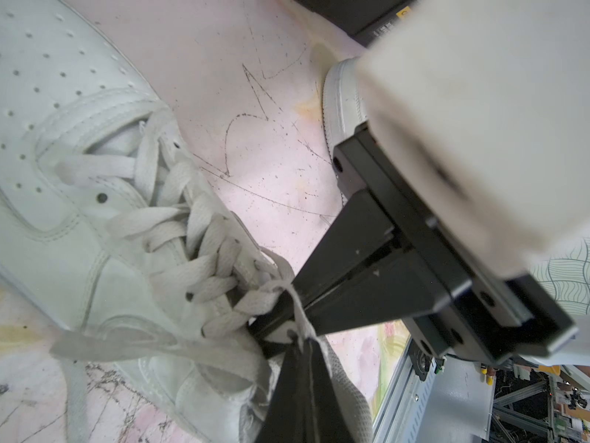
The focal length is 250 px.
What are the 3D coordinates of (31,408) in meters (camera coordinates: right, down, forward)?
(-0.135, 0.090, 0.134)

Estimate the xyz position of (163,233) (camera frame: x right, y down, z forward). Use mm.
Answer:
(-53, 5, 103)

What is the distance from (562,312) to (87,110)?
188mm

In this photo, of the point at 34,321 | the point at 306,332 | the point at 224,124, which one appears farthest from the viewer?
the point at 224,124

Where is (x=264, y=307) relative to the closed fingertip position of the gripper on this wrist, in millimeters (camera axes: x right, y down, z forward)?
(-15, -17, 2)

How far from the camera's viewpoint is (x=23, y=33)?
3.93 inches

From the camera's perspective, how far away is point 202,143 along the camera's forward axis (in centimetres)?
20.0

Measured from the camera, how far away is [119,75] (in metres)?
0.119

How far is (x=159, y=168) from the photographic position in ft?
0.366

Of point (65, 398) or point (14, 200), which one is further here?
point (65, 398)

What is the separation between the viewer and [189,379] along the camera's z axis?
10.4 cm

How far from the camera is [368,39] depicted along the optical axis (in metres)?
0.359

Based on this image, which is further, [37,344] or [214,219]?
[37,344]

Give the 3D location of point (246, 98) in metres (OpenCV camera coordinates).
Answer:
(-0.045, -0.108, 0.231)

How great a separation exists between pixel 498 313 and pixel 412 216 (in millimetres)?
44

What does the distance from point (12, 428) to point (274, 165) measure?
0.225m

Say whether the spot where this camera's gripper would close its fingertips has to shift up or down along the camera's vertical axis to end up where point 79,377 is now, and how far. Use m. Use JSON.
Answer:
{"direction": "down", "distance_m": 0.034}

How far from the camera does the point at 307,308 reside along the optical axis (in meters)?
0.100

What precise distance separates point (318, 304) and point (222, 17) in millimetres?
243

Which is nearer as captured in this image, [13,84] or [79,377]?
[13,84]

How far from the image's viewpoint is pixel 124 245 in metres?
0.104

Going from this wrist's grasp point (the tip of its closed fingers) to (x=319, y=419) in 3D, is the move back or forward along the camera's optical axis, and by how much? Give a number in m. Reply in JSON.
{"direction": "back", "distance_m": 0.035}

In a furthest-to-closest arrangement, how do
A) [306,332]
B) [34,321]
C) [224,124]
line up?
1. [224,124]
2. [34,321]
3. [306,332]

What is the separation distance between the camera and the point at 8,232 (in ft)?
0.336

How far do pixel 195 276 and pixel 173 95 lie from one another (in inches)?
5.80

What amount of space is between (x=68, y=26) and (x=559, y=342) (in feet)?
0.713

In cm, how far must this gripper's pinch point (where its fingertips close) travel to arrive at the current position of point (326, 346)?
6.3
